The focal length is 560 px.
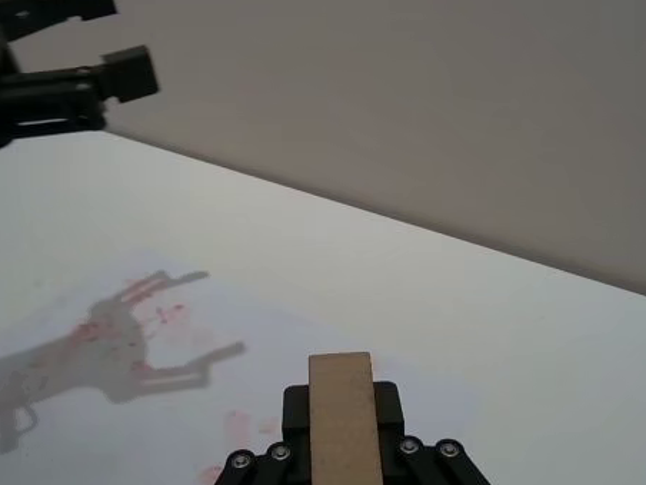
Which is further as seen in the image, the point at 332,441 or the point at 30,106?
the point at 30,106

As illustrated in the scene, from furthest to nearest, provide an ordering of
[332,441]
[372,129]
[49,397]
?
[372,129]
[49,397]
[332,441]

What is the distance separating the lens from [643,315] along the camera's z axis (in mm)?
355

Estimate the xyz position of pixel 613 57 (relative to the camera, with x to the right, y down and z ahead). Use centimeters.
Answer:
(16.2, -10.3, 31.3)

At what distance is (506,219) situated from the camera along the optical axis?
16.26 inches

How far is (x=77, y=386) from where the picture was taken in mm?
357

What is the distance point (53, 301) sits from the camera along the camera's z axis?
1.387 ft

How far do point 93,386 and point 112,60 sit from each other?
0.216 meters

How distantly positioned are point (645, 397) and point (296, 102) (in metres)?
0.332

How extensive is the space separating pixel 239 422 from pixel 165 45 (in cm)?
37.3

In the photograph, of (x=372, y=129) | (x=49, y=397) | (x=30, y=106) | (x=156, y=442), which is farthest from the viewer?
(x=372, y=129)

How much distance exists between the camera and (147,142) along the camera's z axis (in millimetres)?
640

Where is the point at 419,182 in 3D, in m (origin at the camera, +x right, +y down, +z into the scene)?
(0.076, -0.047, 0.443)

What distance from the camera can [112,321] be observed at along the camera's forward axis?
15.71 inches

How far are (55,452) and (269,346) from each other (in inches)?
5.46

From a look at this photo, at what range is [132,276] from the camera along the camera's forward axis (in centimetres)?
43.5

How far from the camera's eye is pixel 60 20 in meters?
0.278

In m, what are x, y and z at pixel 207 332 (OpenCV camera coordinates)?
(-0.078, 0.061, 0.381)

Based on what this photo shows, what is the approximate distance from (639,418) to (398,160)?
0.243 m

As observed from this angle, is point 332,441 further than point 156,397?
No

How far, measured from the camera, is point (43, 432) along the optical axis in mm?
332

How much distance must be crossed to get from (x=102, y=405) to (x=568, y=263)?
0.328m

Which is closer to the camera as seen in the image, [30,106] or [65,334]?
[30,106]
